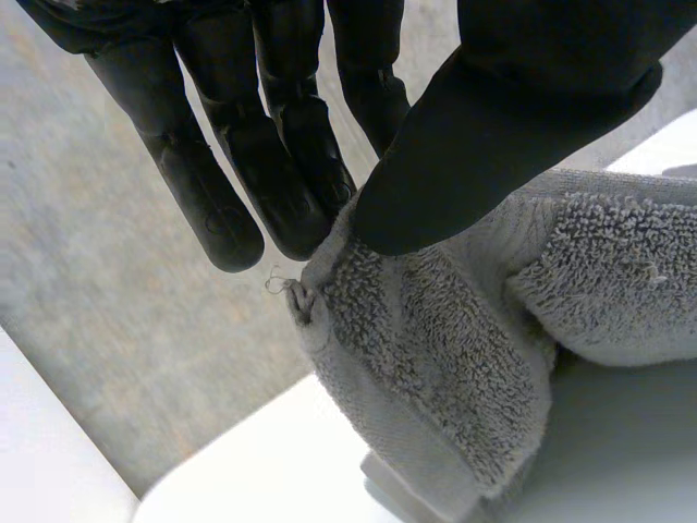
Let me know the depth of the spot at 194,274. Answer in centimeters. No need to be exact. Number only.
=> 63
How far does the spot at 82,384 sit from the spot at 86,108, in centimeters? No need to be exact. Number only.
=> 38
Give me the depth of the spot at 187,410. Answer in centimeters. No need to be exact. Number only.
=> 63
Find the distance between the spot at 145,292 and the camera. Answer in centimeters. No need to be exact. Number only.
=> 61
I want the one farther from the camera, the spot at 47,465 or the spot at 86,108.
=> spot at 86,108
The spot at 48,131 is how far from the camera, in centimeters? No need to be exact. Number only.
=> 57
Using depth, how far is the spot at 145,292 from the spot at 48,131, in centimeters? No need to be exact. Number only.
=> 25
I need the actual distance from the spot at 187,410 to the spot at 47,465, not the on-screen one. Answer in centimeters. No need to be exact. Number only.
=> 19
